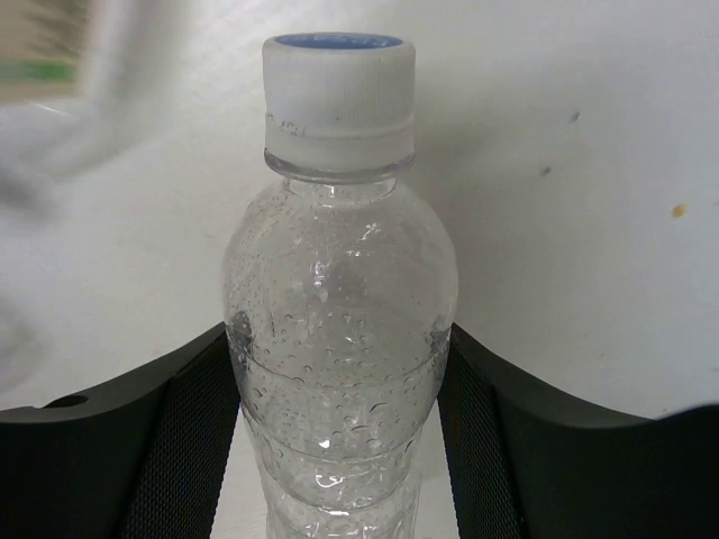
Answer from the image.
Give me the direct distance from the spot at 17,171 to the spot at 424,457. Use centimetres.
Around 26 cm, point to point.
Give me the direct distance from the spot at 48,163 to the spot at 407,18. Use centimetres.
Around 17 cm, point to point.
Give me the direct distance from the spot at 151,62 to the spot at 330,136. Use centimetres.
Around 12 cm, point to point.
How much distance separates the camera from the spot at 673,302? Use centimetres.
21 cm from the camera.
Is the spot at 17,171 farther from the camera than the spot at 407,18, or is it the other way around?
The farther one is the spot at 17,171.
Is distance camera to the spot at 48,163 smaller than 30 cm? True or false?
true
